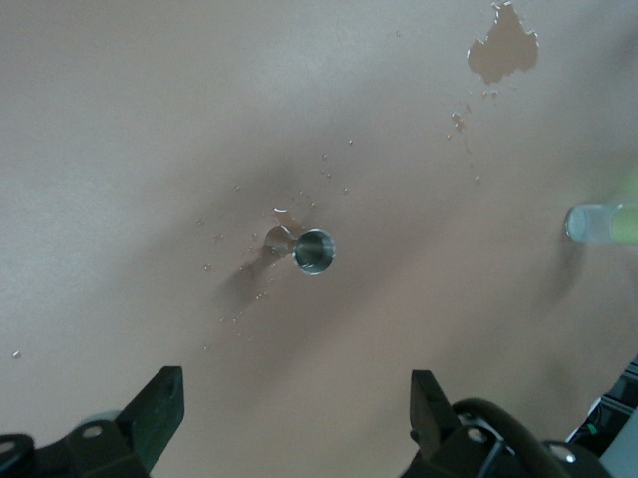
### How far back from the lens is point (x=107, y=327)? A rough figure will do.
44 centimeters

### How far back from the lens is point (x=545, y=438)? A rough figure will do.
78 centimeters

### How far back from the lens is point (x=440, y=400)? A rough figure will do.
13 centimeters

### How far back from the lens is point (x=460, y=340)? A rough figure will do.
66 centimeters

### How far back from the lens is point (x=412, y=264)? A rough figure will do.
61 centimeters

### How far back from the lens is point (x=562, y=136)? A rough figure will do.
73 centimeters

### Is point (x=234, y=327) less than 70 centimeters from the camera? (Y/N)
Y

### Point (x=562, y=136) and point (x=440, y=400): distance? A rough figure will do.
77 centimeters

